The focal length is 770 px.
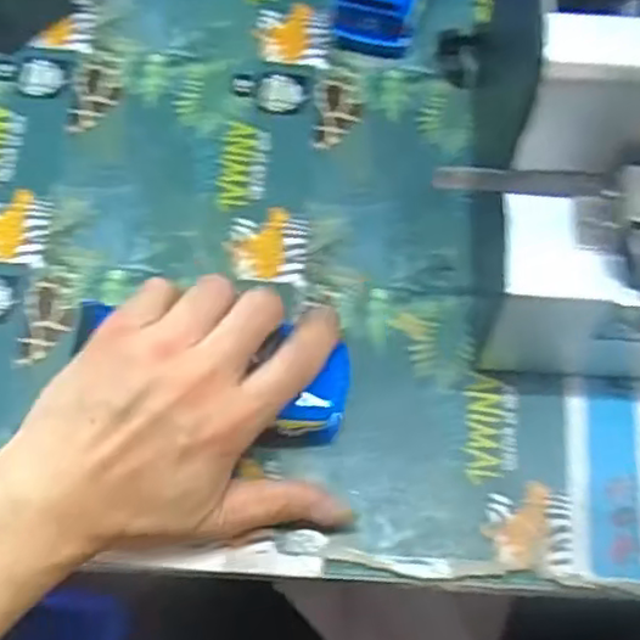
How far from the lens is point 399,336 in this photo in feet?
1.330

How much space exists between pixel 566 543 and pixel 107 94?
14.14 inches

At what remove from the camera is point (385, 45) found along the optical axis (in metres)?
0.485

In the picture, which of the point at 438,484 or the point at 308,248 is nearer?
the point at 438,484

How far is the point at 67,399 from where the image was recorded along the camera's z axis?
12.65 inches

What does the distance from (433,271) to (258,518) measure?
0.556 feet

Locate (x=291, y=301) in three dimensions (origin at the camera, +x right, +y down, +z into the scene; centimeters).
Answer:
(-1.5, -0.7, 41.6)

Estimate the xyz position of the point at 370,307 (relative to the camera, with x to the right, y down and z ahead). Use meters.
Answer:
(0.027, -0.004, 0.414)

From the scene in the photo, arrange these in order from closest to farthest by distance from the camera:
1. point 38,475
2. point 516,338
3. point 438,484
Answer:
point 38,475, point 438,484, point 516,338

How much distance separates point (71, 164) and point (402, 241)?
0.190 metres

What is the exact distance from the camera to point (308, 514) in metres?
0.342

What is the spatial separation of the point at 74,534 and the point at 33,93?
28.4 cm

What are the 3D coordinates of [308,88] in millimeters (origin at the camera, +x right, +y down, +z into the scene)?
(-6, -131, 483)

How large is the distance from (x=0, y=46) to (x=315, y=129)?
0.196 m

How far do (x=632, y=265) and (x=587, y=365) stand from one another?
3.23 inches

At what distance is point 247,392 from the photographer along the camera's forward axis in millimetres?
332

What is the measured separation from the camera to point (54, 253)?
1.415ft

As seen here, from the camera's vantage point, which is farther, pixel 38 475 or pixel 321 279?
pixel 321 279

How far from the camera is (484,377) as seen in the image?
0.395 meters

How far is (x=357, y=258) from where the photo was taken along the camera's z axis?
42.9 cm

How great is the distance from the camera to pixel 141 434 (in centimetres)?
31.9

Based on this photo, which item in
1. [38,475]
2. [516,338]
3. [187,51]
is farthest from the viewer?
[187,51]

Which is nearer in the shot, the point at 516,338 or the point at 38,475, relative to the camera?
the point at 38,475
